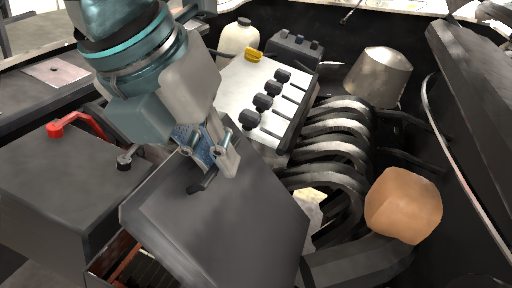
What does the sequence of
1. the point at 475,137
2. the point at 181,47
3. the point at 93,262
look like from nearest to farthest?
the point at 181,47 → the point at 93,262 → the point at 475,137

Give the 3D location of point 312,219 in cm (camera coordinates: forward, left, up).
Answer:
(157.9, -29.9, -39.9)

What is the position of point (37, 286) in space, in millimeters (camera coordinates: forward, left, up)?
(1029, 752, -491)

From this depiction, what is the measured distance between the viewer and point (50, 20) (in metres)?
2.055

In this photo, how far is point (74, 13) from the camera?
0.566 ft

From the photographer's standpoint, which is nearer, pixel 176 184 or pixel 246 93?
pixel 176 184

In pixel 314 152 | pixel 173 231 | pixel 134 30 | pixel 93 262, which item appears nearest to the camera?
pixel 134 30

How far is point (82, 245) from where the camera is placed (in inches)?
16.55

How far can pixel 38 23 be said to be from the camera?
6.496 ft

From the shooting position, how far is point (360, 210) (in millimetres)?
577

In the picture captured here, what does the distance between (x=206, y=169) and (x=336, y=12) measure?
1163 mm

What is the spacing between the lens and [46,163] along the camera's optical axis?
475 mm

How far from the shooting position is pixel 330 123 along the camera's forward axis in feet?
2.445

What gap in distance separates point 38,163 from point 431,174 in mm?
995

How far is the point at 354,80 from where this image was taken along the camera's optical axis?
3.515 ft

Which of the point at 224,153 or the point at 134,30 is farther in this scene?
the point at 224,153

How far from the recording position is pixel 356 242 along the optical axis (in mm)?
381

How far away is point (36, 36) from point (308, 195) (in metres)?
1.921

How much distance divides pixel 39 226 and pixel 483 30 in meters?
1.417

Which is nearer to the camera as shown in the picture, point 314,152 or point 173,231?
point 173,231

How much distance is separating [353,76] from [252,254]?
0.908 meters

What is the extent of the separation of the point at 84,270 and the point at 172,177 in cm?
17.1

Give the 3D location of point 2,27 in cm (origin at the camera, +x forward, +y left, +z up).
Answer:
(135.4, 114.8, 52.8)
